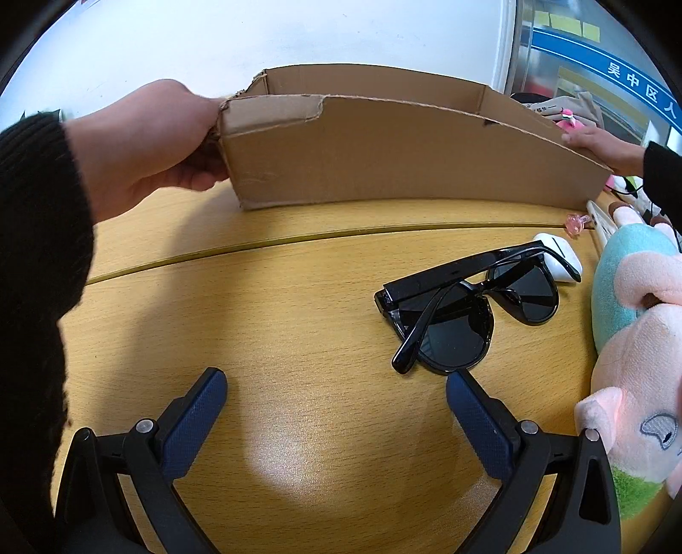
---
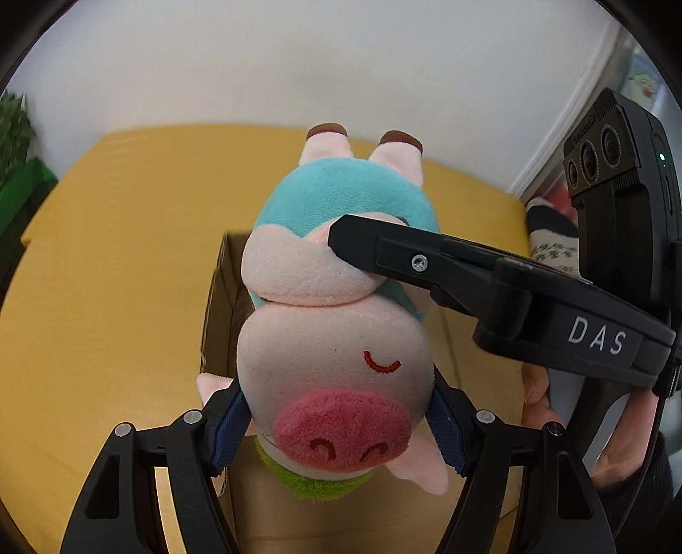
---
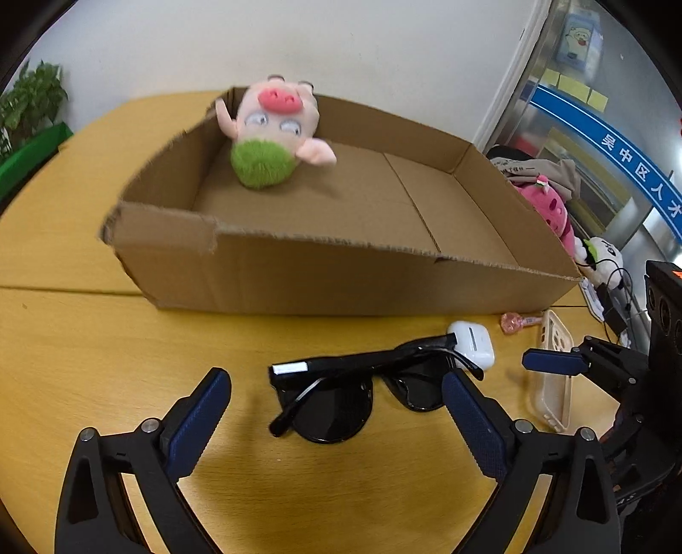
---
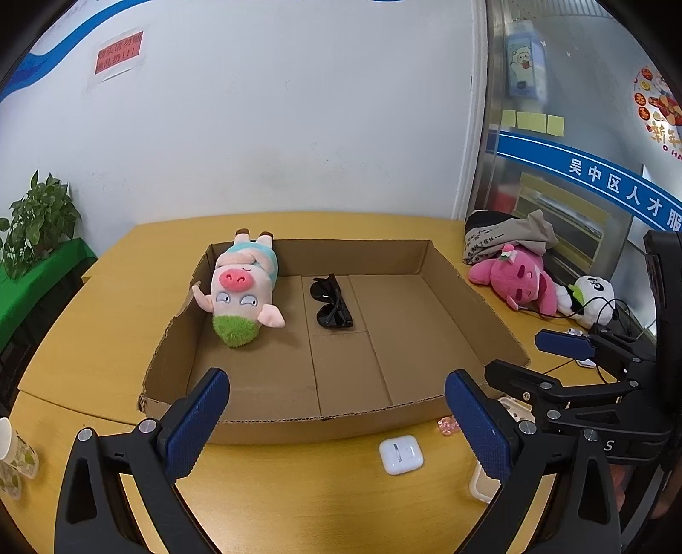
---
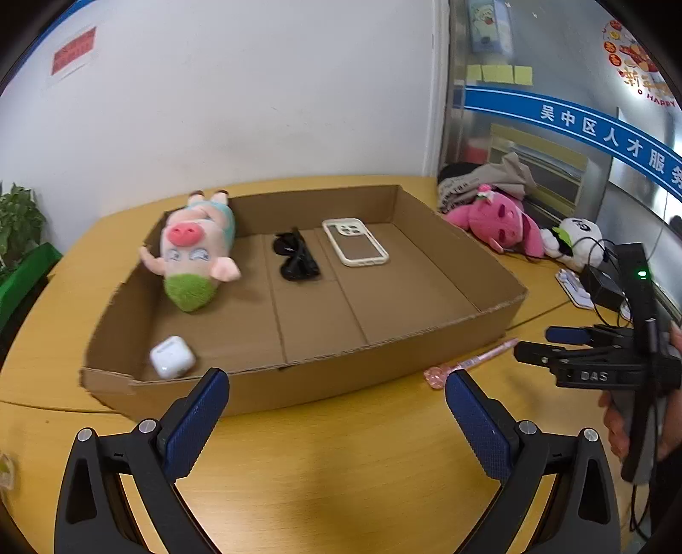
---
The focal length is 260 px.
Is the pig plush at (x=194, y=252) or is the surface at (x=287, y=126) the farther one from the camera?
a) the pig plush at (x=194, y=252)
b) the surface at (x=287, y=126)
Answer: b
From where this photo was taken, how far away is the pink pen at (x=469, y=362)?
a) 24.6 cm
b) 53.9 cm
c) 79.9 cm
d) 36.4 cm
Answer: a
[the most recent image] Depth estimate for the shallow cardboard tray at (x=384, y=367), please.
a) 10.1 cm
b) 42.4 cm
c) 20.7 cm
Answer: c
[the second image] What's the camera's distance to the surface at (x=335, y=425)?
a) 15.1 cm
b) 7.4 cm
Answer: b
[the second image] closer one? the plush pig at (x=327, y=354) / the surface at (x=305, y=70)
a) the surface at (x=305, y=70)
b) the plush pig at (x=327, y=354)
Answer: b
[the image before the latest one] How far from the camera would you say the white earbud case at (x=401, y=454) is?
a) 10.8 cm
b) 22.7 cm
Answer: b
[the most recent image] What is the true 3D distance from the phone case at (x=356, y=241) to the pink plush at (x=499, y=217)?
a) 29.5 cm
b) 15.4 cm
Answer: a
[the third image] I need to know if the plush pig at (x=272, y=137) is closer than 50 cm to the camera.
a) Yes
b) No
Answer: a
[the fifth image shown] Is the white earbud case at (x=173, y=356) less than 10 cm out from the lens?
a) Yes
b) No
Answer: b
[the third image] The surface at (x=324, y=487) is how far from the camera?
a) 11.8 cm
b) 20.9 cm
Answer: a
